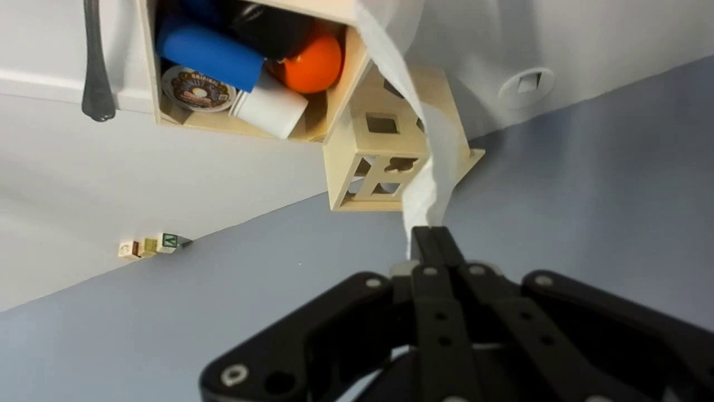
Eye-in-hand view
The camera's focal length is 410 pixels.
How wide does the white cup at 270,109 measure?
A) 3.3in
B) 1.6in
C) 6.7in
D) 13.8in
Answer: B
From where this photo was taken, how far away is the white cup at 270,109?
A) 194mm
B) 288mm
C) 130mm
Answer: B
